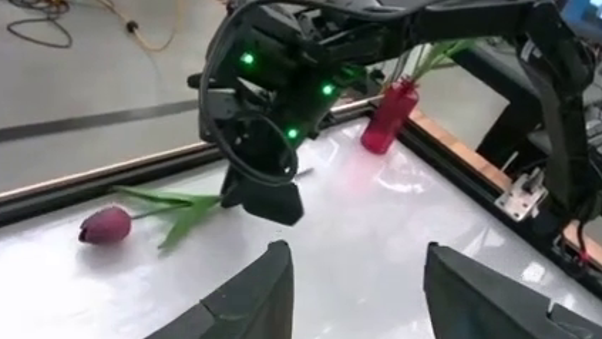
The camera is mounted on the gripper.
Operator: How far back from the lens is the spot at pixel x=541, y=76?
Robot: 50.3 centimetres.
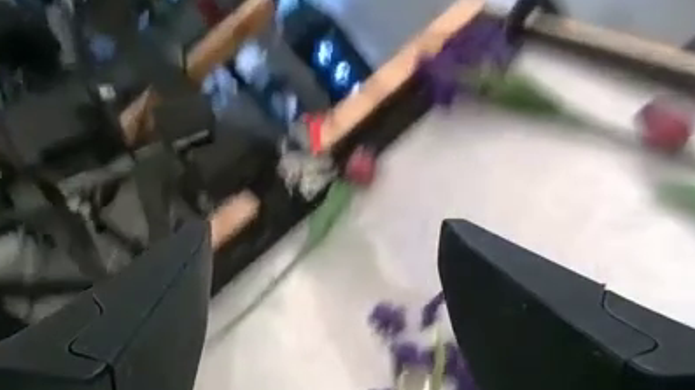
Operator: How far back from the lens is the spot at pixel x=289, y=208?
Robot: 76.1 centimetres.
